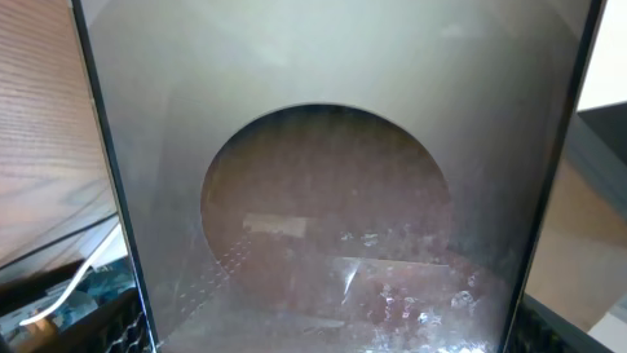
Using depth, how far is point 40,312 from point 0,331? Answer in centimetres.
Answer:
6.1 cm
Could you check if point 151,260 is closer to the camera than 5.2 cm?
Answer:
no
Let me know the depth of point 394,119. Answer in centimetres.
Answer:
7.1 cm
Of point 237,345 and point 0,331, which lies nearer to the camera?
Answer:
point 237,345
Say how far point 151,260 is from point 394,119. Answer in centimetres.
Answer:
5.8 cm
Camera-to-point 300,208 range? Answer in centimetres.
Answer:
8.1 cm
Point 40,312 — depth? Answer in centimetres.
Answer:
53.6 cm
